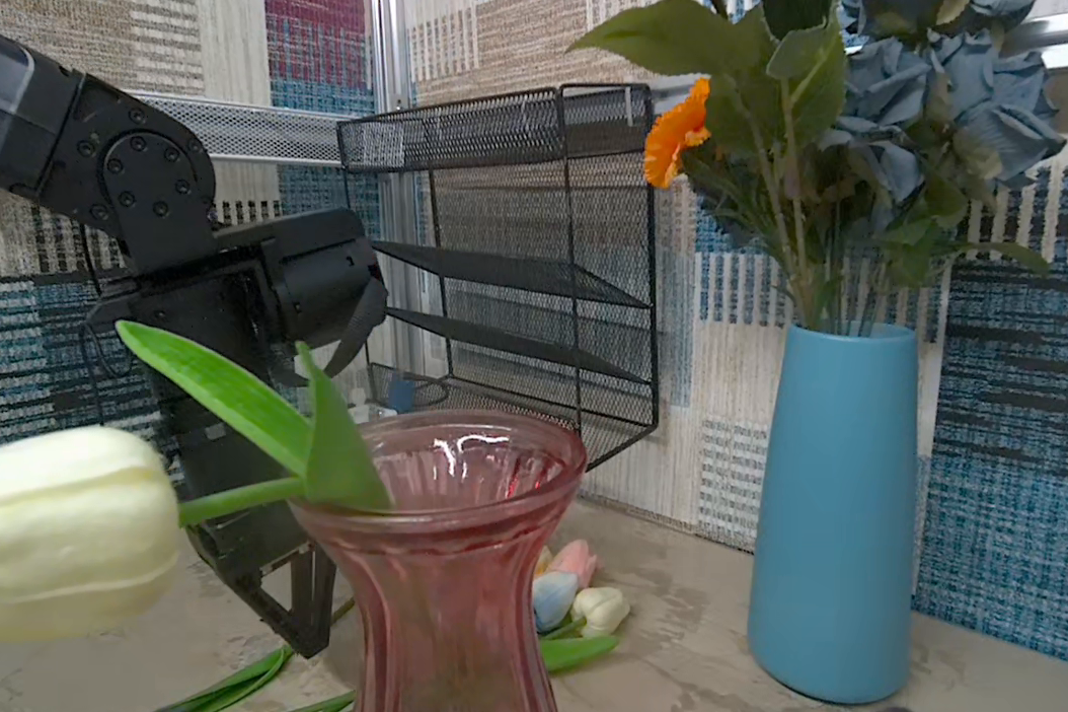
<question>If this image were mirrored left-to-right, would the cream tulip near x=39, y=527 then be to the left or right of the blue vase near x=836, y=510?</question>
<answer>right</answer>
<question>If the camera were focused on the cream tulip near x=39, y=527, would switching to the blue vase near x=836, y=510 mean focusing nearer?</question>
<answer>no</answer>
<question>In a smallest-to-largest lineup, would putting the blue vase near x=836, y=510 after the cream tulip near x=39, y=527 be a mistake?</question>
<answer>no</answer>
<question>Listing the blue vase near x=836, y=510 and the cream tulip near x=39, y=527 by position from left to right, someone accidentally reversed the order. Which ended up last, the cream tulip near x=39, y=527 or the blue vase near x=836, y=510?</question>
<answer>the cream tulip</answer>
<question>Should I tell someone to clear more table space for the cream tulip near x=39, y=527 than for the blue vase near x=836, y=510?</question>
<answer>no</answer>
